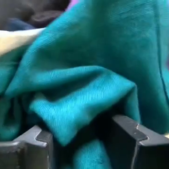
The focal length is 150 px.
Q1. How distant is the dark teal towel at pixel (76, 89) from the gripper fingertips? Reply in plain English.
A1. I'd put it at 2 centimetres.

